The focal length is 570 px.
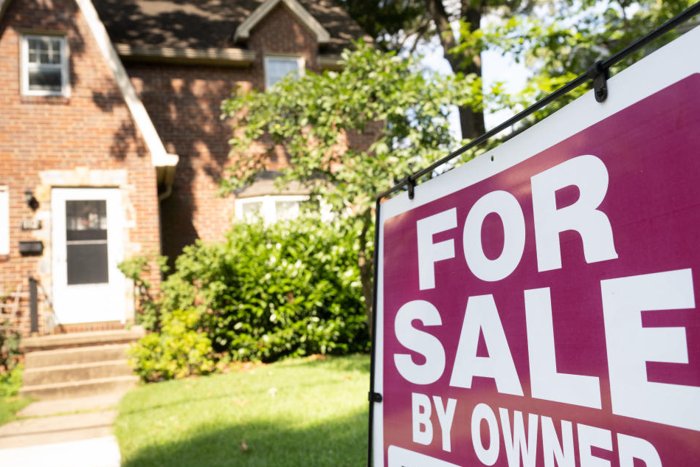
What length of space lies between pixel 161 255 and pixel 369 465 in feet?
36.1

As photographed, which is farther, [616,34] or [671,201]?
[616,34]

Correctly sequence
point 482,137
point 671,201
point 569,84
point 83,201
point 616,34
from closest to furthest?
point 671,201
point 569,84
point 482,137
point 616,34
point 83,201

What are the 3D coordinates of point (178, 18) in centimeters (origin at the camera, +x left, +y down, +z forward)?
(465, -582, 1535)

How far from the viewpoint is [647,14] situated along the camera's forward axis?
8019 mm

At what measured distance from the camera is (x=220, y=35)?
49.0 ft

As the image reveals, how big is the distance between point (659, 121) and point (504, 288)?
0.58 metres

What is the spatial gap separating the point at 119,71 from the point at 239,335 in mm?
5727

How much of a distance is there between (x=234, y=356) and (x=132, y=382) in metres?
1.91

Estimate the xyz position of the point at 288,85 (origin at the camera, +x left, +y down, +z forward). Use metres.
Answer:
(0.81, -1.94, 7.40)

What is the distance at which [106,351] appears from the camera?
370 inches

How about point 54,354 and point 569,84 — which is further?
point 54,354

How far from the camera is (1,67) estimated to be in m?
10.9

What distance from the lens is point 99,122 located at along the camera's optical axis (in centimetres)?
1115

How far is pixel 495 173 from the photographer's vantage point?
1.62 meters

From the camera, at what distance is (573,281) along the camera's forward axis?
1.33 m

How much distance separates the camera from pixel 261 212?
12.9m

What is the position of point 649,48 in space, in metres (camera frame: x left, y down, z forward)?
(-6.08, -3.76, 11.42)

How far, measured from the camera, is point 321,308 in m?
10.6

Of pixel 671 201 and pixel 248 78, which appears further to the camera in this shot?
pixel 248 78

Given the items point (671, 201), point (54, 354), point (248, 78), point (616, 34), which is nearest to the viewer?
point (671, 201)

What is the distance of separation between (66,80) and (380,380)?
36.9 ft

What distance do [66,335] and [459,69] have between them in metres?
8.79
